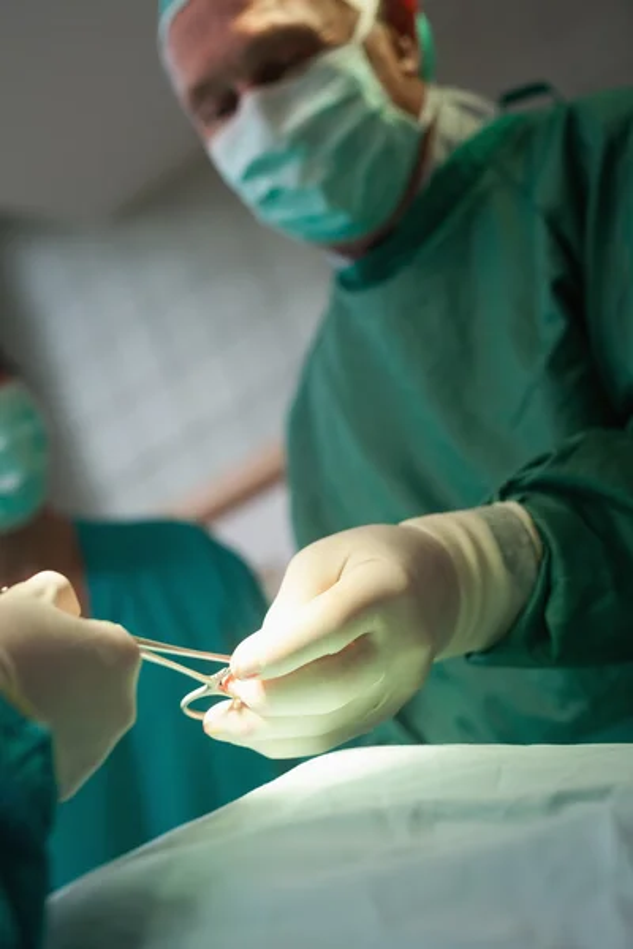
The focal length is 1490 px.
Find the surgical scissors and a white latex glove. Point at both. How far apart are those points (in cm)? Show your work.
Surgical scissors: pixel (192, 654), depth ≈ 83.7 cm
White latex glove: pixel (375, 625), depth ≈ 84.8 cm
Difference across the image ≈ 10.5 cm
Depth difference = 84.8 − 83.7 = 1.1 cm
Straight-line distance = √(difference across the image² + depth difference²) = √(10.5² + 1.1²) = 10.6 cm
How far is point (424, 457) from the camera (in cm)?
117.9
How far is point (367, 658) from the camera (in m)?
0.852
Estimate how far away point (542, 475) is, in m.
0.962
